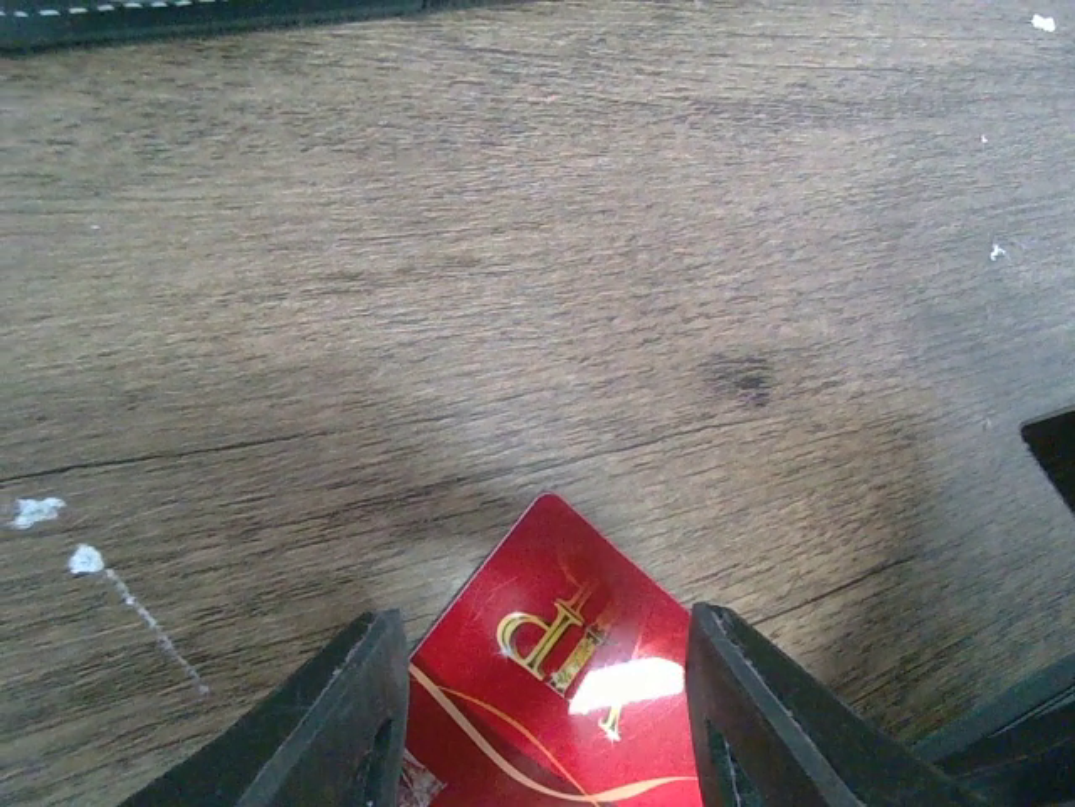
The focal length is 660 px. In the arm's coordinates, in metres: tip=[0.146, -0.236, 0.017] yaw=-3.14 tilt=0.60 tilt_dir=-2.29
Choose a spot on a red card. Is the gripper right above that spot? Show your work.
Red card: pixel (550, 701)
Where the gripper would land: (522, 628)
Offset right in the image ~ 0.005 m
Offset up in the image ~ -0.013 m
Image right, in the arm's axes = (cos(yaw), sin(yaw)) = (cos(-3.14), sin(-3.14)) = (-1.000, -0.002)
Image up, in the arm's axes = (-sin(yaw), cos(yaw)) = (0.002, -1.000)
Move = offset right * image right + offset up * image up = 0.005 * (-1.000, -0.002) + (-0.013) * (0.002, -1.000) = (-0.005, 0.013) m
Target = tip + move = (0.146, -0.236) + (-0.005, 0.013) = (0.141, -0.223) m
Length of the move = sqrt((-0.005)**2 + 0.013**2) = 0.014 m
Lined up (within 0.02 m)? 0.014 < 0.02, so yes
